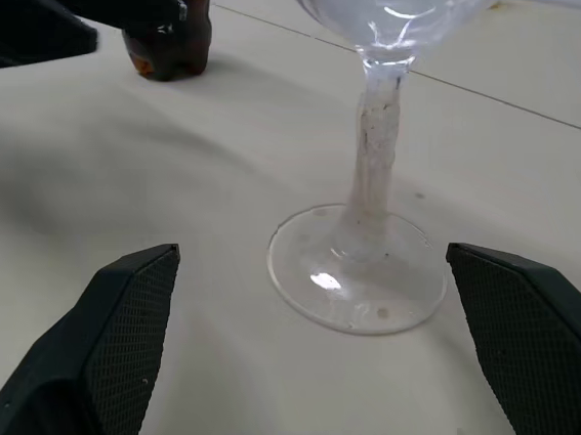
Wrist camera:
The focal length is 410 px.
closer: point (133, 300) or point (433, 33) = Point (133, 300)
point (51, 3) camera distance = 9.4 centimeters
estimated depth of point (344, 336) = 14.2 centimeters
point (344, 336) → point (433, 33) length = 9.9 centimeters
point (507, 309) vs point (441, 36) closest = Point (507, 309)
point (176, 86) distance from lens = 31.3 centimeters
